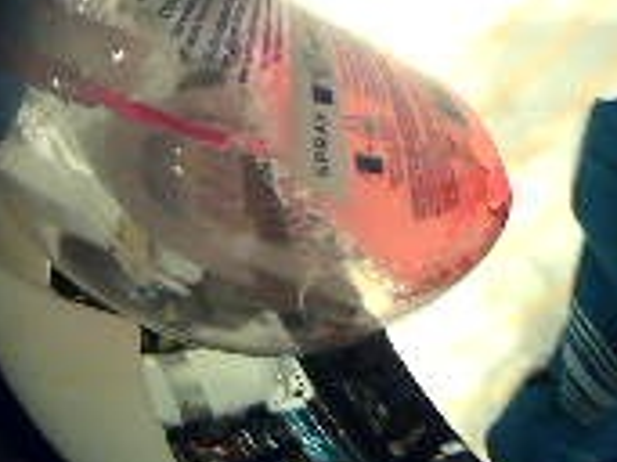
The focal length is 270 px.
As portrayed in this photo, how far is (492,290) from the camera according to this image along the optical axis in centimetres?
24.3

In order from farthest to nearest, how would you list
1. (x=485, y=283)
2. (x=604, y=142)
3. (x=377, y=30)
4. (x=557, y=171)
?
(x=377, y=30) > (x=485, y=283) > (x=557, y=171) > (x=604, y=142)

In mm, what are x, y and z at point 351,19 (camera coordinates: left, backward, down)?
(-46, -378, -353)

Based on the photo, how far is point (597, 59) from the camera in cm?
12.1

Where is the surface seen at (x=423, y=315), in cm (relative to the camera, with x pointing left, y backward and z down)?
(-12.1, -30.7, 10.4)

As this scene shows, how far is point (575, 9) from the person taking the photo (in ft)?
0.395

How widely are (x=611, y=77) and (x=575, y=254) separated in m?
0.183

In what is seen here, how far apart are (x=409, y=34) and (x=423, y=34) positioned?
0.026 meters

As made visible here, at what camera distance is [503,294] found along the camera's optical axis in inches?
9.24

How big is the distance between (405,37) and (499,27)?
0.139m

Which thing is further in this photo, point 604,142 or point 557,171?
point 557,171

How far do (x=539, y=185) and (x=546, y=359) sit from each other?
18.1 centimetres

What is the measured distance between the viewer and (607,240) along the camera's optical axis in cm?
11.5

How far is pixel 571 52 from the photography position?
0.139m

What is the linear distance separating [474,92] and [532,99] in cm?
6.8

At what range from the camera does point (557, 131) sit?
171mm

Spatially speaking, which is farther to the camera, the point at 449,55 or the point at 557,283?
the point at 449,55

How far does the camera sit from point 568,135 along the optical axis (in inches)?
6.42

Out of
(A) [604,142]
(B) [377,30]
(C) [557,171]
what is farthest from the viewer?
(B) [377,30]

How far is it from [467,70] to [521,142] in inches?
4.41

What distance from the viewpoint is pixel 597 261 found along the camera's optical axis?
144mm

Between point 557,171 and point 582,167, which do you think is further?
point 557,171

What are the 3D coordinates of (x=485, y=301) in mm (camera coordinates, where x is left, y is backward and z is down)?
(-168, -250, 85)
